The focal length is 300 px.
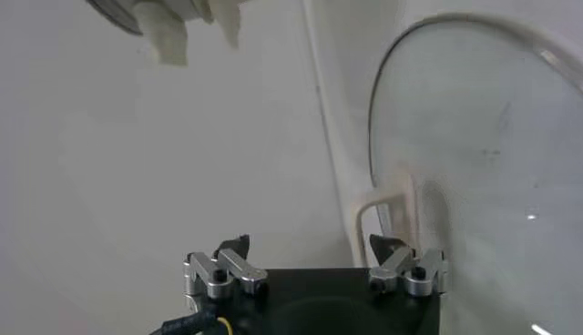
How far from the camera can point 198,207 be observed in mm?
633

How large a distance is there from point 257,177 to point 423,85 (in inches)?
18.12

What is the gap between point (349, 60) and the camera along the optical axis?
0.360 metres

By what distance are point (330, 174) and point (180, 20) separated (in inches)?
17.69

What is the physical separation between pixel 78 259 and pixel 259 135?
473mm

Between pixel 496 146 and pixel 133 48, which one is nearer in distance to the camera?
pixel 496 146

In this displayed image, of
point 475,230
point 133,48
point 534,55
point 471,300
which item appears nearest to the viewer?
point 534,55

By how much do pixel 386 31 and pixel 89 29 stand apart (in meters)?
0.550

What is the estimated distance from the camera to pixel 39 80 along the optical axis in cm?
54.7

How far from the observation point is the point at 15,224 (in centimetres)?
60.6

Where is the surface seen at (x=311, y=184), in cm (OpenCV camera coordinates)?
(3.8, 3.0, 64.9)

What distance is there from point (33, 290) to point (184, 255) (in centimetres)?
33.3

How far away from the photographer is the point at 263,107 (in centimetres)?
59.9

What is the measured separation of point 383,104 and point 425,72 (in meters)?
0.082

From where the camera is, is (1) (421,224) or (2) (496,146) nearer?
(2) (496,146)

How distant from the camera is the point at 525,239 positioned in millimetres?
151

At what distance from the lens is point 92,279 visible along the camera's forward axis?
2.129 ft

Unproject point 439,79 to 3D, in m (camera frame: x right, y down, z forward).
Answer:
(0.093, -0.058, 0.191)

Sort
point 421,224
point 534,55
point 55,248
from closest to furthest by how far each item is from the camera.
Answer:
point 534,55 → point 421,224 → point 55,248

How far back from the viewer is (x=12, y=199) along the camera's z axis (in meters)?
0.595

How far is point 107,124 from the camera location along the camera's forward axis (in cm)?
57.6

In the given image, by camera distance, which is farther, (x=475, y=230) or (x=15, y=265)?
(x=15, y=265)

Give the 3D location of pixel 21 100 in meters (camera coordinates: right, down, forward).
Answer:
(-0.510, -0.130, 0.554)
